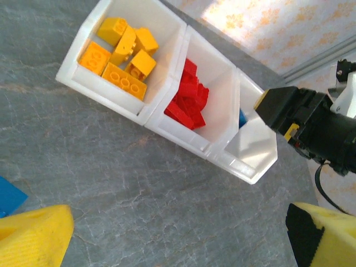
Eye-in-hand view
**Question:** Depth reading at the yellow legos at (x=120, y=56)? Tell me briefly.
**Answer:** 313 millimetres.

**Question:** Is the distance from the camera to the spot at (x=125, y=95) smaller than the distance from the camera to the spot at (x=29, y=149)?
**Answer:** No

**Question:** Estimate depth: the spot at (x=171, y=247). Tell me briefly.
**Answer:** I'd estimate 296 millimetres.

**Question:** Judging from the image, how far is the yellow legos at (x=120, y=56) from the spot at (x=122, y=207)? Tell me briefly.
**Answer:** About 209 millimetres apart.

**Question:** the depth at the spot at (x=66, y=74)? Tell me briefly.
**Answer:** Its depth is about 247 millimetres.

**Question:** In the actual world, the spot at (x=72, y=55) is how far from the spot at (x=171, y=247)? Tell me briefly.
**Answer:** I'd say 271 millimetres.

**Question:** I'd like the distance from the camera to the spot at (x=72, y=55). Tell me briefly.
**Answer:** The camera is 241 millimetres from the spot at (x=72, y=55).

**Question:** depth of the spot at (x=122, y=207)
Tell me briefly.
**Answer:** I'd estimate 273 millimetres.

